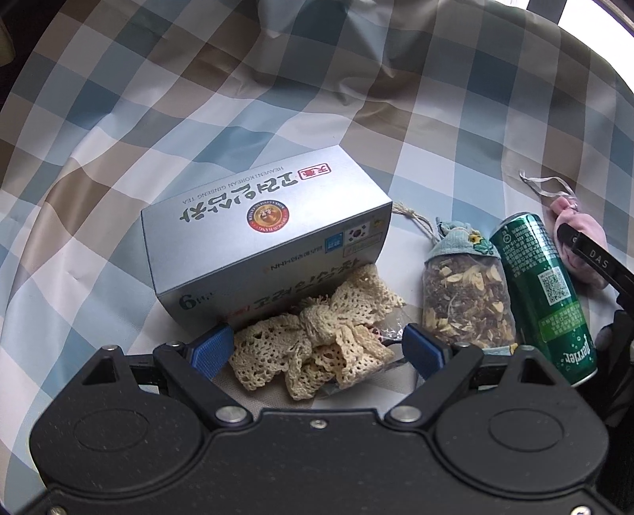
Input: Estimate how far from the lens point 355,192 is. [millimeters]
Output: 149 mm from the camera.
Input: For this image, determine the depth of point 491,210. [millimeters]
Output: The camera is 264 mm from point 491,210.
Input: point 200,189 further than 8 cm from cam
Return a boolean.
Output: true
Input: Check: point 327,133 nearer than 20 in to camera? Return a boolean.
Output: true
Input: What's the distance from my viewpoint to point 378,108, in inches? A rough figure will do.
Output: I'd say 13 in.
